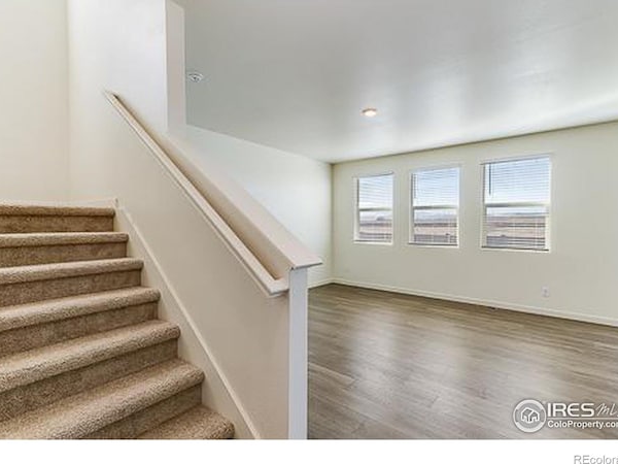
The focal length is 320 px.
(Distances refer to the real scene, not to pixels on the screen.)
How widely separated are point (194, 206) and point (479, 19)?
1.97 metres

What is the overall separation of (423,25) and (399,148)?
335 cm

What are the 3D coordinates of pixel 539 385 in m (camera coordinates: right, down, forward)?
(1.75, 1.16, 2.42)

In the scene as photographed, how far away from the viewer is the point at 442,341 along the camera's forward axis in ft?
10.8

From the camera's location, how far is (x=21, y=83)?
2.60m

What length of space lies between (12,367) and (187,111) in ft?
9.78

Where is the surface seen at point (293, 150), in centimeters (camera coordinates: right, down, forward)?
(-27, -136, 532)

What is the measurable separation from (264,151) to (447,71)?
3106 millimetres

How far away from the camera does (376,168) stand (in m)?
5.90

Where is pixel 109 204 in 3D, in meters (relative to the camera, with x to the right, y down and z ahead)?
(-1.37, -0.19, 2.20)

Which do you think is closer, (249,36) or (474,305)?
(249,36)

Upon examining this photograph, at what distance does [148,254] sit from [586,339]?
13.9 ft

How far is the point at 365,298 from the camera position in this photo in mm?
5208

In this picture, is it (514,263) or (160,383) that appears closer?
(160,383)

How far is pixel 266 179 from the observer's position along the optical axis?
5088 millimetres

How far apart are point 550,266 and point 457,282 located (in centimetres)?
120

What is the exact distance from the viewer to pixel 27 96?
2.63 m

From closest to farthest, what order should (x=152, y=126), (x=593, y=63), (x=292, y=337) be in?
(x=292, y=337) → (x=152, y=126) → (x=593, y=63)

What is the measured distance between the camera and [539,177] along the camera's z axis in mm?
4283

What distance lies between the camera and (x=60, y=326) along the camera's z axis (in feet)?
4.63

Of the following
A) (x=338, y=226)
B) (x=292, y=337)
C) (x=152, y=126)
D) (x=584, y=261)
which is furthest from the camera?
(x=338, y=226)

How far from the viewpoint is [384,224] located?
590cm

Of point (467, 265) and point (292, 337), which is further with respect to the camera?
point (467, 265)
